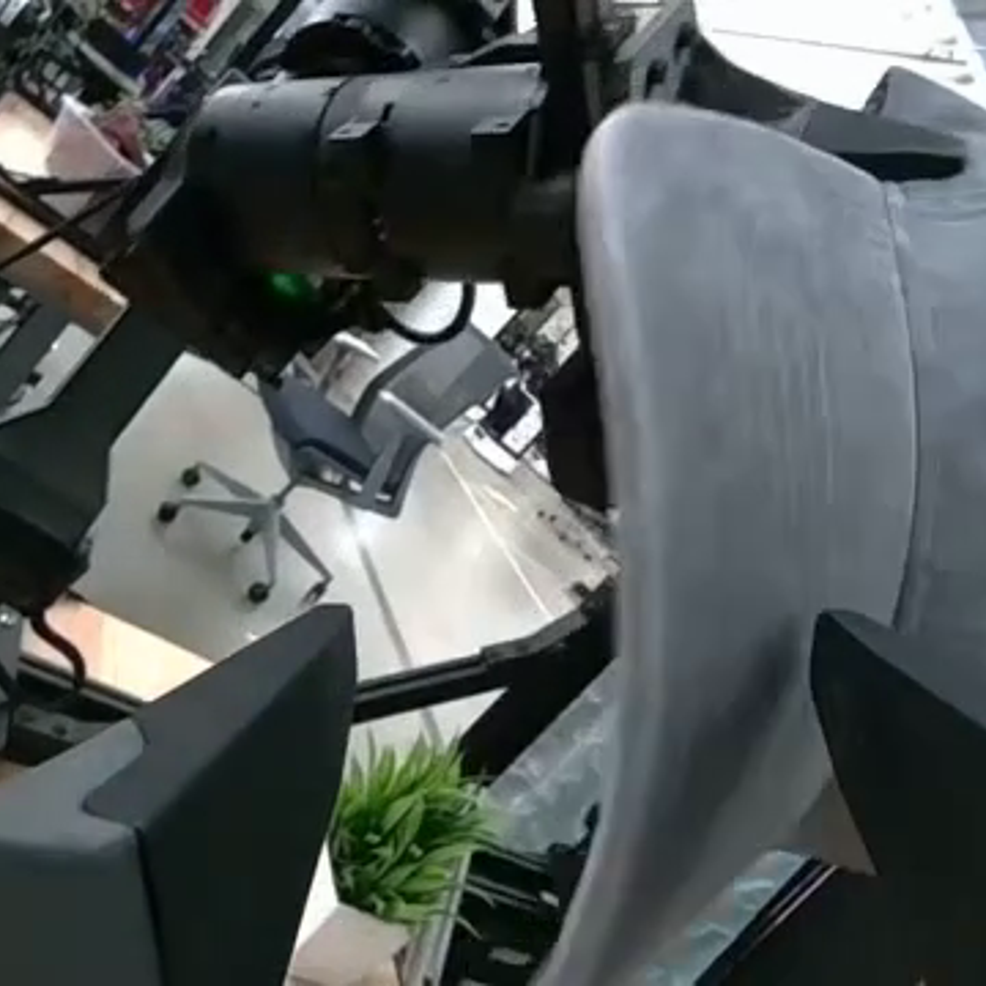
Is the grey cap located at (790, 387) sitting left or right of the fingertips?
right
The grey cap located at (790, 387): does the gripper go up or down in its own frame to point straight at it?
up
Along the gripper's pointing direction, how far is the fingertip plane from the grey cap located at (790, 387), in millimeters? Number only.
15
